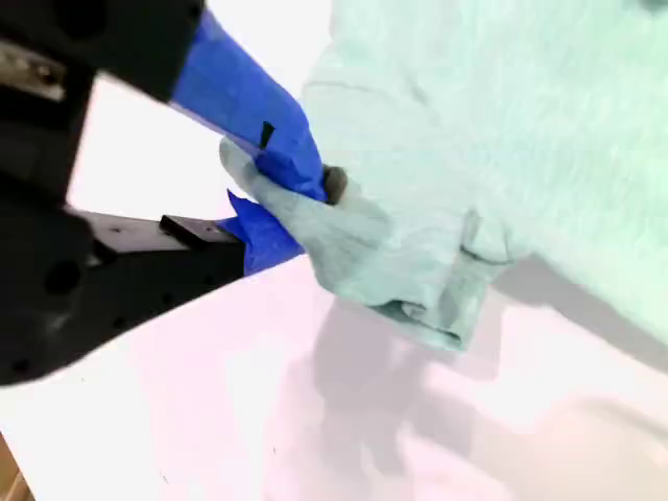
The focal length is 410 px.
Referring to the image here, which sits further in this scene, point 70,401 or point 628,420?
point 70,401

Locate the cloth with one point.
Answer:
(502, 157)

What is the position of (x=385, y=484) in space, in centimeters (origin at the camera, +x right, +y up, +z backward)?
(1.8, -8.5, -15.0)

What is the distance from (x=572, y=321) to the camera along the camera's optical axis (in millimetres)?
121

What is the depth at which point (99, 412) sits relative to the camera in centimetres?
24.2

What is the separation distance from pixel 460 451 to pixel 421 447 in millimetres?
14

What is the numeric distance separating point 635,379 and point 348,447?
0.329 ft

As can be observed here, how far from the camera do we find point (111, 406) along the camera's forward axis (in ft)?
0.775

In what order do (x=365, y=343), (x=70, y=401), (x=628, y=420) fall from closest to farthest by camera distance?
1. (x=628, y=420)
2. (x=365, y=343)
3. (x=70, y=401)

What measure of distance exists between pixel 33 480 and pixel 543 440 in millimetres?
317

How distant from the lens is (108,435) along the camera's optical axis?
0.773 ft

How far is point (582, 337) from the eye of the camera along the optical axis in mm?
119

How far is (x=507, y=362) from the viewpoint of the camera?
130mm

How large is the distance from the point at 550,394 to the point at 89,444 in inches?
10.08

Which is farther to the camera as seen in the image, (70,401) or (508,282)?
(70,401)

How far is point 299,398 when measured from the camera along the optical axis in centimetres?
17.4

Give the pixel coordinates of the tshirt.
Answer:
[438, 157]

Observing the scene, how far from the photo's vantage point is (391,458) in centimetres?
15.0

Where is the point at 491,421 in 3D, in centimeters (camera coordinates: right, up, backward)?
(5.0, -5.3, -13.2)
